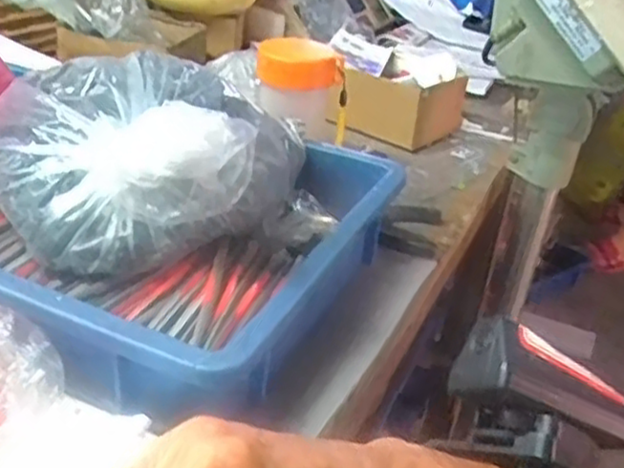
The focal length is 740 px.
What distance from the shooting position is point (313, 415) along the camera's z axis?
0.44 meters

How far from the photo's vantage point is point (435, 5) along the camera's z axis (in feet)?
4.68

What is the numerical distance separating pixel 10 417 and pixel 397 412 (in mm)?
1005

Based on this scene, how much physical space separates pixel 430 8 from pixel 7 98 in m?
1.07

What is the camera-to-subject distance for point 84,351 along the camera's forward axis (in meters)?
0.40

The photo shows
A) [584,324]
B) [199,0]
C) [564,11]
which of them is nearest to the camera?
[564,11]

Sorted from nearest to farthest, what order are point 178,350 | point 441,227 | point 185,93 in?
1. point 178,350
2. point 185,93
3. point 441,227

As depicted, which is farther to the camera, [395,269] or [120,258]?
[395,269]

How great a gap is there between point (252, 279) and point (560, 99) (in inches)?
16.36

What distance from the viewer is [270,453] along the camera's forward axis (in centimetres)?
21.1

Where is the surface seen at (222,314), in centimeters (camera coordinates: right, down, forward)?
(-5.1, 4.6, 41.9)

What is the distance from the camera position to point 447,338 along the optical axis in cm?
127.5

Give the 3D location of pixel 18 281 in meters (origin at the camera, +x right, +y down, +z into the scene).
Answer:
(-0.160, 0.026, 0.408)

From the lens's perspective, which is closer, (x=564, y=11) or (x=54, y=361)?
(x=54, y=361)

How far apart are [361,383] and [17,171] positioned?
0.819 ft

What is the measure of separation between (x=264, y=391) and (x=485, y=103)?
73.7cm

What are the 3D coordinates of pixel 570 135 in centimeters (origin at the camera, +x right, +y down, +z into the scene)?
(25.3, -9.7, 71.7)

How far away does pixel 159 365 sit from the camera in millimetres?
371

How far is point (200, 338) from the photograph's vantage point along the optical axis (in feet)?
1.35

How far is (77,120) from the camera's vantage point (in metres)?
0.45

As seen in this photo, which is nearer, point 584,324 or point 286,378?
point 286,378

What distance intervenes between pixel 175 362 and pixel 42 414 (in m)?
0.08

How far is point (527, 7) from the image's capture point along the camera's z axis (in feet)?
1.99
